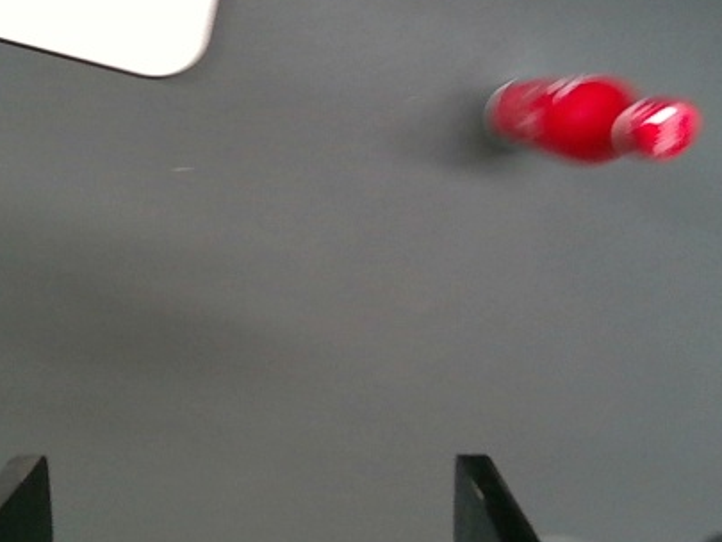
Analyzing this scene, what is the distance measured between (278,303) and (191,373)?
0.08 metres

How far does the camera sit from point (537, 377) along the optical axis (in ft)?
1.83

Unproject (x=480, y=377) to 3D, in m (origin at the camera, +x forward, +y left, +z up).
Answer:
(0.548, -0.090, -0.081)

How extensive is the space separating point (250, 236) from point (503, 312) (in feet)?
0.66

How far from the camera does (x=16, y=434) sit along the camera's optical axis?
0.49 meters

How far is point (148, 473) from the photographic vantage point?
0.52m

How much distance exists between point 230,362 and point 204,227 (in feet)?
0.34

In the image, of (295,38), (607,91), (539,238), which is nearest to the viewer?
(607,91)

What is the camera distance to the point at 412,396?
0.54 m

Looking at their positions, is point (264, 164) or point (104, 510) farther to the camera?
point (104, 510)

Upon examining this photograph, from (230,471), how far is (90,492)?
0.11 metres

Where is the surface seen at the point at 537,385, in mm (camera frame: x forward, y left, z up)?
(558, -136, -89)

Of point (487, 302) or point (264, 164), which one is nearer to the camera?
point (264, 164)

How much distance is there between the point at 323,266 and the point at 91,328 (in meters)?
0.17

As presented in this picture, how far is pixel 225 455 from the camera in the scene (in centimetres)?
52.5

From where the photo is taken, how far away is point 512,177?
0.52 meters

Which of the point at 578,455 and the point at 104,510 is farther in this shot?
the point at 578,455

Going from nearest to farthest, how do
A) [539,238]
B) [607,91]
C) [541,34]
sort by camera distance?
[607,91] < [541,34] < [539,238]

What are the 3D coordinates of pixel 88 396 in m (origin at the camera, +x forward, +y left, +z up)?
(0.494, 0.202, -0.093)

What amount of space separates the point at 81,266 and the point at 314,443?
22.0cm

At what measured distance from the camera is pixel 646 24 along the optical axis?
1.671 ft

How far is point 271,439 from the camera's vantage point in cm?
52.9

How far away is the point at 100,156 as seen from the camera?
0.46 meters
